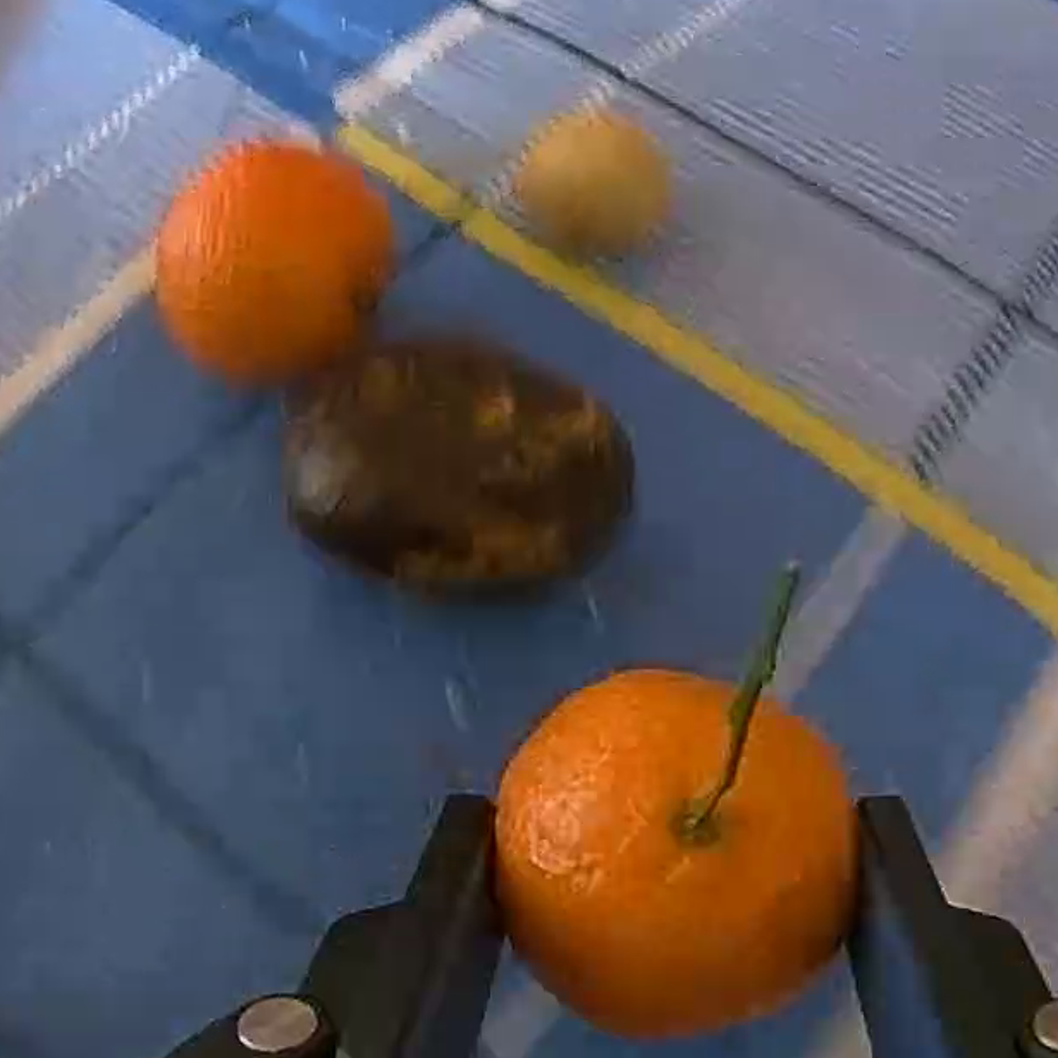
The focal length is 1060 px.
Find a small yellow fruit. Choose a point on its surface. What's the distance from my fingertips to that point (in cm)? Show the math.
Where the fingertips would meet: at (680, 830), depth ~ 12.9 cm
Small yellow fruit: at (592, 181), depth ~ 17.0 cm
Ahead = object depth - fingertip depth = 17.0 - 12.9 = 4.1 cm
Right of the fingertips ~ -1.4 cm
Down from the fingertips ~ -9.7 cm
Total distance = sqrt(ahead**2 + right**2 + down**2) = sqrt(4.1**2 + (-1.4)**2 + (-9.7)**2) = 10.6 cm
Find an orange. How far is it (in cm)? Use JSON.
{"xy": [277, 252], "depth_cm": 14.1}
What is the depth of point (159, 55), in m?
0.194
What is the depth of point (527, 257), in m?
0.182
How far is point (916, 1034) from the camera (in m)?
0.085
